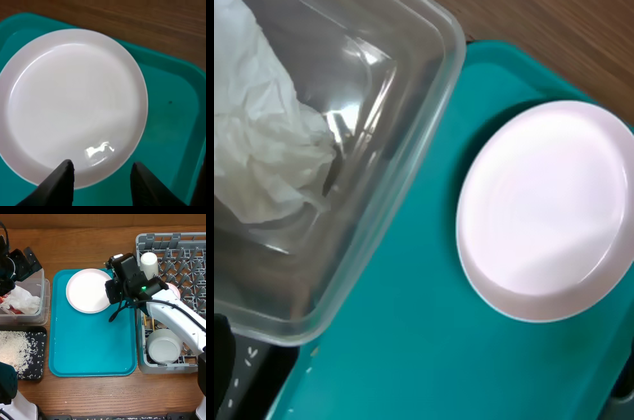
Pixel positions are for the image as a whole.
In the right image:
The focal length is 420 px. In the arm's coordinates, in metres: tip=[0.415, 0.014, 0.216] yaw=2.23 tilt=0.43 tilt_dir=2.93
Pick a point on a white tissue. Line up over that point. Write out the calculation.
White tissue: at (228, 124)
Where the gripper would land: (332, 183)
Error right in the picture ≈ -0.062 m
Error up in the picture ≈ 0.043 m
Picture right, in the arm's axes = (cos(yaw), sin(yaw)) = (cos(2.23), sin(2.23)) = (-0.612, 0.790)
Picture up, in the arm's axes = (-sin(yaw), cos(yaw)) = (-0.790, -0.612)
Move = error right × picture right + error up × picture up = -0.062 × (-0.612, 0.790) + 0.043 × (-0.790, -0.612) = (0.004, -0.075) m
Target = tip + move = (0.415, 0.014) + (0.004, -0.075) = (0.419, -0.061) m
Length of the move = √(0.004² + (-0.075)²) = 0.075 m
Lined up before moving (within 0.02 m)? 0.075 ≥ 0.02, so no
